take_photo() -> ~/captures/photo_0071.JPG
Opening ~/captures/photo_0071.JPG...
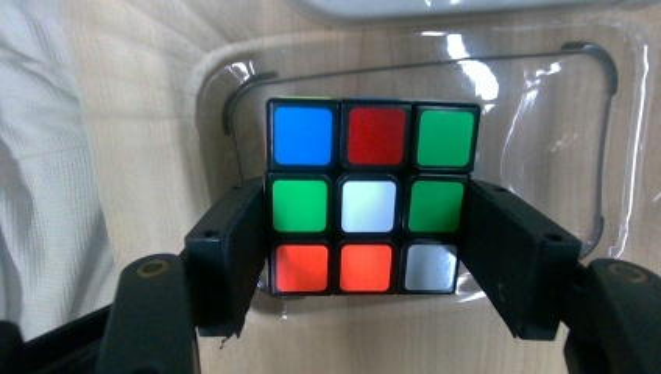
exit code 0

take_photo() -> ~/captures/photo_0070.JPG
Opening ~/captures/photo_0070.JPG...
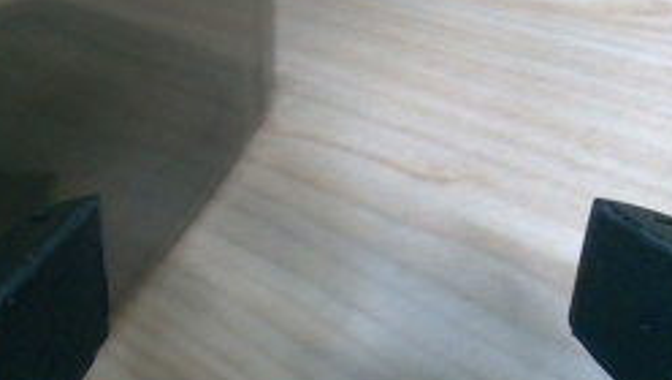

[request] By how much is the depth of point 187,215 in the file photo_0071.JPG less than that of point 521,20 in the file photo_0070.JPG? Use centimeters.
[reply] 4 centimetres.
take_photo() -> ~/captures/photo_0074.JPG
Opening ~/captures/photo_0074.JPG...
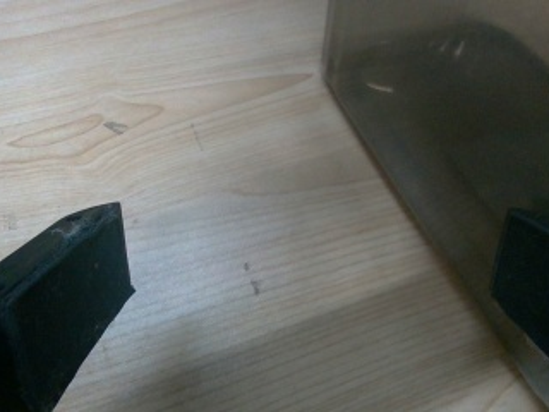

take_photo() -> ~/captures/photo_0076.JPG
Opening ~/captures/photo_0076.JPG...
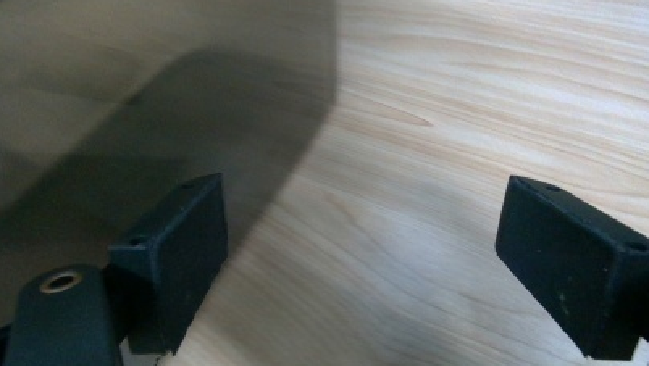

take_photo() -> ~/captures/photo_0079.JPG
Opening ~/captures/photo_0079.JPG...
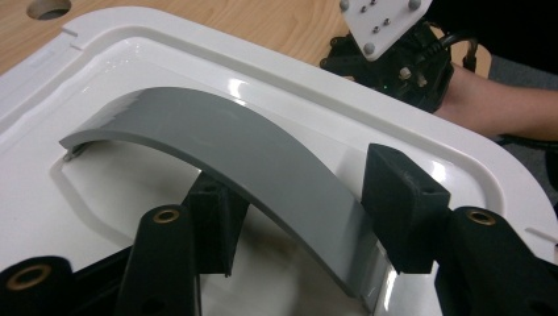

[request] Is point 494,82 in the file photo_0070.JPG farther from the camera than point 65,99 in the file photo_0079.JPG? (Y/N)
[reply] Y.
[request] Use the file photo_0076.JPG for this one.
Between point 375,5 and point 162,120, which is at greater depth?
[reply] Point 375,5.
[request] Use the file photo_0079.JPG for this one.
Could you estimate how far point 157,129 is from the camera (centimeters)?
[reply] 8 centimetres.
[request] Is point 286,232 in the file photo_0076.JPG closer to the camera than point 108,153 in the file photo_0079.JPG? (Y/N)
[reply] N.
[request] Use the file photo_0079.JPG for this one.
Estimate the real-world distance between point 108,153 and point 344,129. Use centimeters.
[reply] 11 centimetres.
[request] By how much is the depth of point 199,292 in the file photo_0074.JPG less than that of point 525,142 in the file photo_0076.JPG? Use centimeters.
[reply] 3 centimetres.
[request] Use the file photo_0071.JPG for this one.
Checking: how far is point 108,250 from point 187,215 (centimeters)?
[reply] 10 centimetres.
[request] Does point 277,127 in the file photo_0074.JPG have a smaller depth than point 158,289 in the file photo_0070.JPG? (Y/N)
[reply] N.
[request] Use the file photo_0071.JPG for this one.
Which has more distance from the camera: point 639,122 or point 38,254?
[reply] Point 38,254.
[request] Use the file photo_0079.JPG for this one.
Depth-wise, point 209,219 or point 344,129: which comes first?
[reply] Point 209,219.
